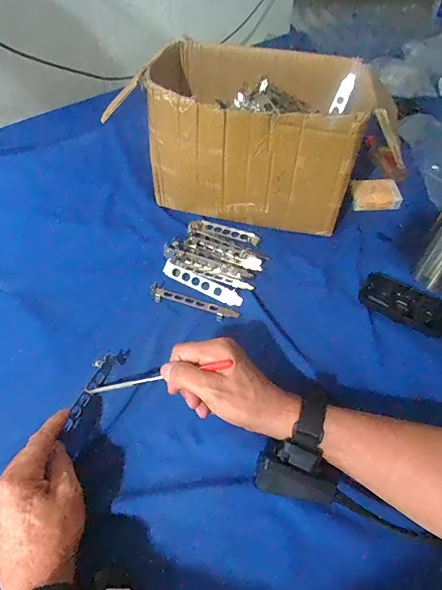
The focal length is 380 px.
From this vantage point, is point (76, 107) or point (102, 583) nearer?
point (102, 583)

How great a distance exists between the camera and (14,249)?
56.2 centimetres

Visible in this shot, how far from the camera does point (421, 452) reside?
33.3 centimetres

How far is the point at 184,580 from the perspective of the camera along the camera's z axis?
0.335 metres

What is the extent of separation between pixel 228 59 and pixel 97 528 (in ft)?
2.162

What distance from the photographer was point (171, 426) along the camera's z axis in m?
0.411

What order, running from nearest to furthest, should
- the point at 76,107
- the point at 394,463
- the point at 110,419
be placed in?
the point at 394,463 < the point at 110,419 < the point at 76,107

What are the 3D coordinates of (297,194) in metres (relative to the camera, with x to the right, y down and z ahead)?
(0.109, -0.143, 0.537)

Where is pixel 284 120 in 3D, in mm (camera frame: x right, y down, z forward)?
(78, -212, 458)

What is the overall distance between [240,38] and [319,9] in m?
0.329

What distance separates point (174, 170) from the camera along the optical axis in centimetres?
55.7

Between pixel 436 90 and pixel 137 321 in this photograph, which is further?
pixel 436 90

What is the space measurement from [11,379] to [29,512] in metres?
0.184

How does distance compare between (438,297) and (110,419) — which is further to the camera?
(438,297)

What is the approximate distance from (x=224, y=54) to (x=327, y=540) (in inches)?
26.31

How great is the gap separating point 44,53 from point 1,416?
3.076 feet

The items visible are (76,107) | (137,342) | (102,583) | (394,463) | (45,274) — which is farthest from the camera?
(76,107)

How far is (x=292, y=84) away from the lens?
603mm

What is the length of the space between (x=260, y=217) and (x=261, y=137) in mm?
141

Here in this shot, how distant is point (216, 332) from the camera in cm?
48.9

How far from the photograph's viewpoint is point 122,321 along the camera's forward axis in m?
0.495

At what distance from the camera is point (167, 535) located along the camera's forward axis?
1.150 feet

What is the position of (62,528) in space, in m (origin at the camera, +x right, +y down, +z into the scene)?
(-0.127, 0.186, 0.309)
